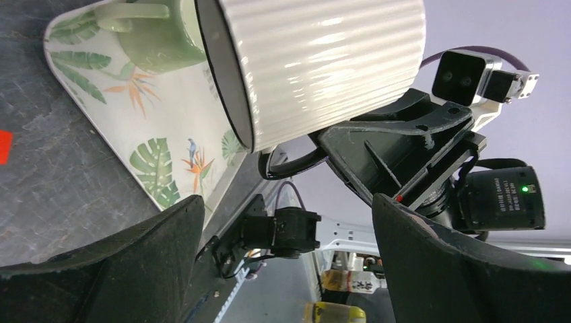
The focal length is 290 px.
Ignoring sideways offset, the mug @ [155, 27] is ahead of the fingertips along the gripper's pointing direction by 9.2 inches.
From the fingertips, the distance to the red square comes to 8.9 inches.
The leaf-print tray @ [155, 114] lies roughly 11.9 inches from the fingertips.
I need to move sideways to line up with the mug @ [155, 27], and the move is 5.6 inches to the left.
